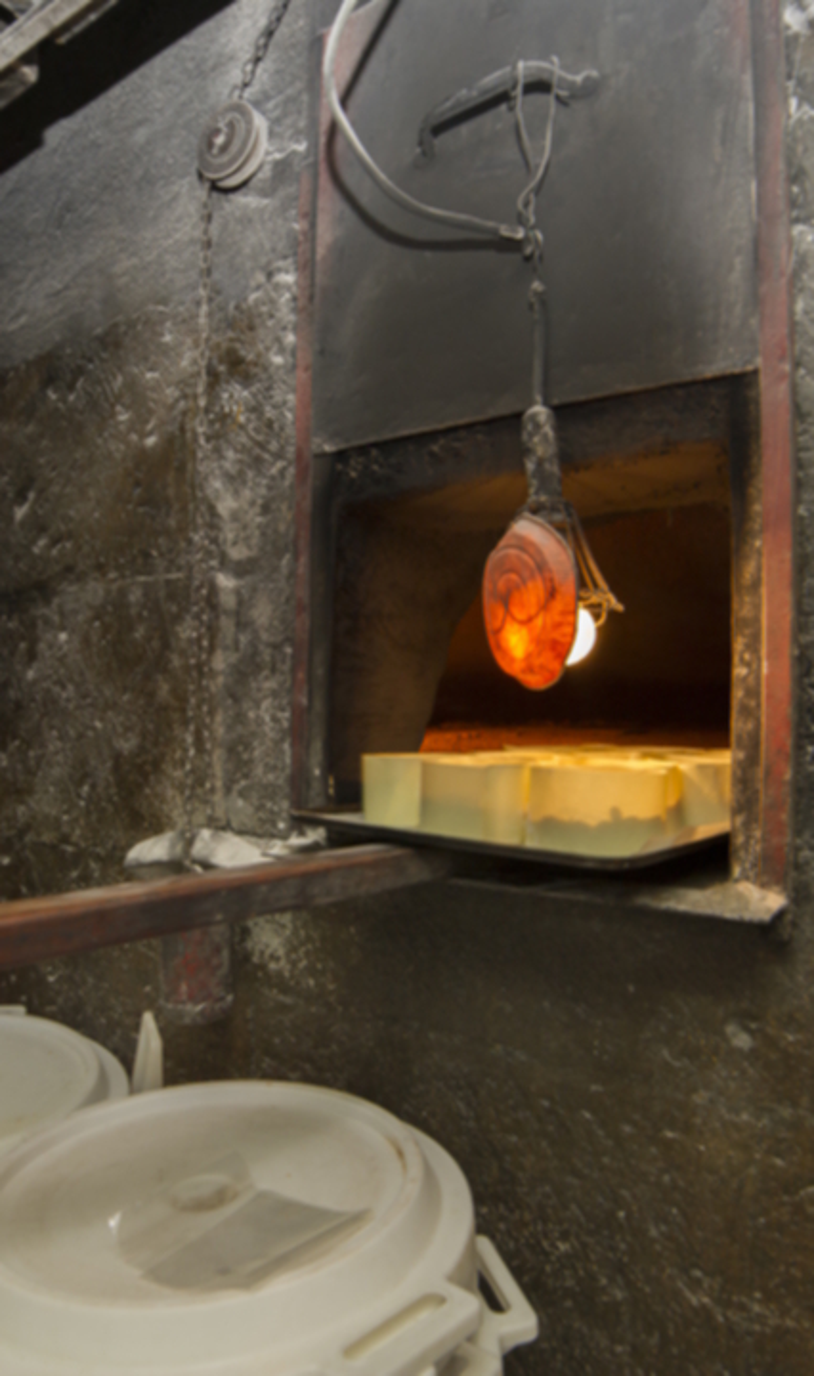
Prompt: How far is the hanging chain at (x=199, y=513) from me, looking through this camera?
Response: 5.7 ft.

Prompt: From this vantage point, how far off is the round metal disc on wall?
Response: 5.6 ft.

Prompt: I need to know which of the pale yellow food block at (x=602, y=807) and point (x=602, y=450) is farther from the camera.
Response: Point (x=602, y=450).

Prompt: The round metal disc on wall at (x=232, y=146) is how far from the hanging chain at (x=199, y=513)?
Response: 1.9 ft.

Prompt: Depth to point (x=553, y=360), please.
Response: 4.4 ft.

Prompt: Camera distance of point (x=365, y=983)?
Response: 5.1 ft.

